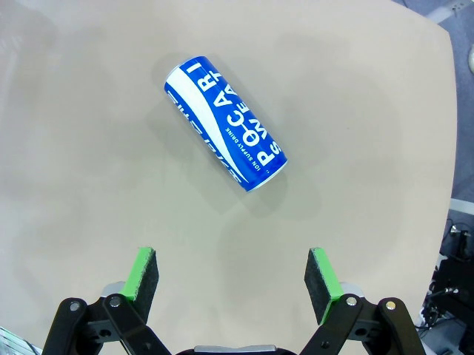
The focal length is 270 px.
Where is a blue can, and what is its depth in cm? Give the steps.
Pixel: (204, 97)
Edge pixels: (203, 138), (245, 105)
Size in pixels = sqrt((245 - 203)^2 + (138 - 105)^2) = 53 px
Actual size ≈ 4.8 cm
Distance from the camera = focal length * actual size / size in pixels = 270 * 4.8 / 53 = 24.5 cm
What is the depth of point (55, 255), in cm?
27.9
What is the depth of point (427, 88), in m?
0.28
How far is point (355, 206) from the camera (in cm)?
28.8
